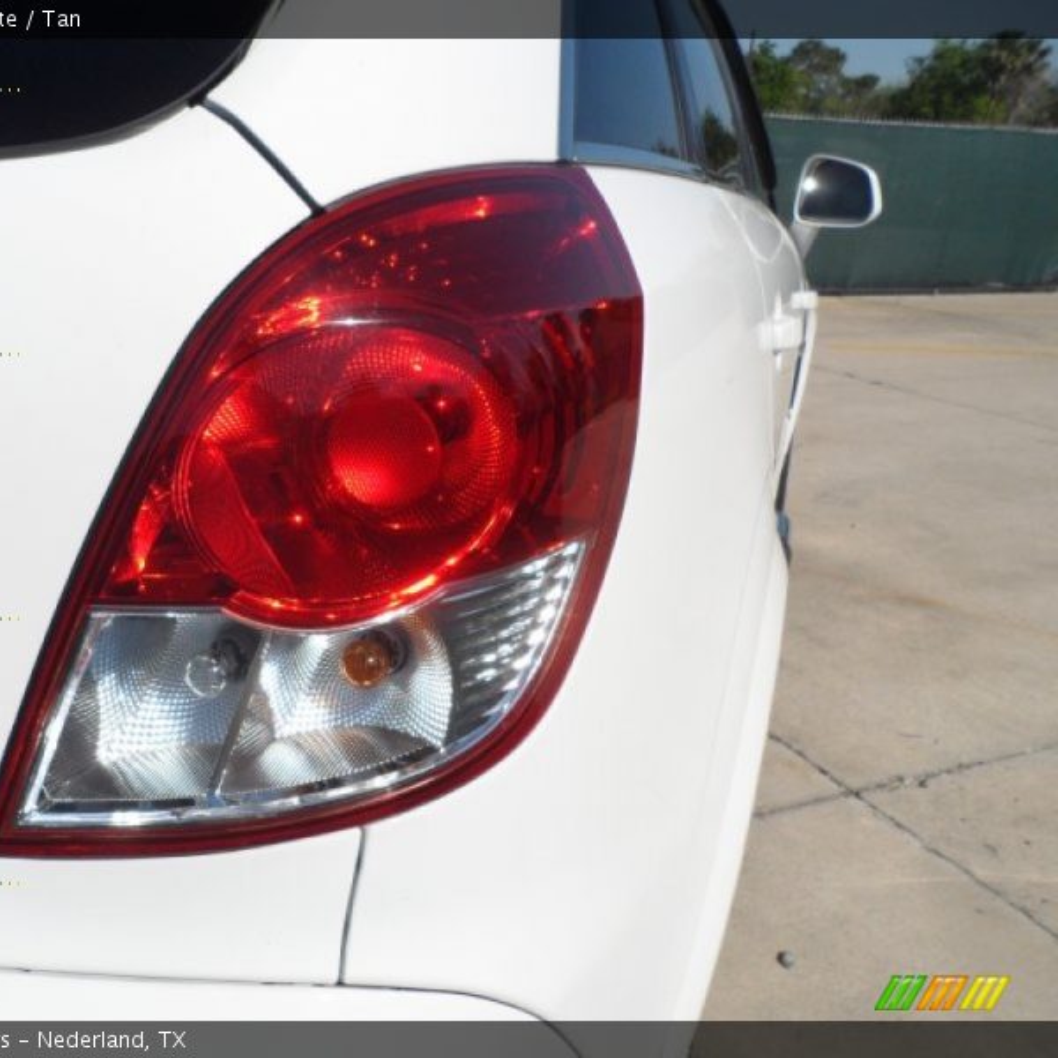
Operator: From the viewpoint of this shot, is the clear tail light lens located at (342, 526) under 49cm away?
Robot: Nope.
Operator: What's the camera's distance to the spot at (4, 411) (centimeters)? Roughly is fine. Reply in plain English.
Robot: The estimated depth of the spot at (4, 411) from the camera is 96cm.
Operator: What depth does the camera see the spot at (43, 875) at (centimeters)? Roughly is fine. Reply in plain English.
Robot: In this image, the depth of the spot at (43, 875) is roughly 101cm.
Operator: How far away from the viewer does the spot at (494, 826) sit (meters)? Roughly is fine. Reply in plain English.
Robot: The camera is separated from the spot at (494, 826) by 1.01m.
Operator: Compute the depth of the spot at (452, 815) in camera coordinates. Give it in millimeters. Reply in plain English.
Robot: Relative to the camera, the spot at (452, 815) sits at a depth of 1001mm.
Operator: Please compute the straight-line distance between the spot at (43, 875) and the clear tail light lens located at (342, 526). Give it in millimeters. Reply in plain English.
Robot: The segment joining the spot at (43, 875) and the clear tail light lens located at (342, 526) has a length of 255mm.
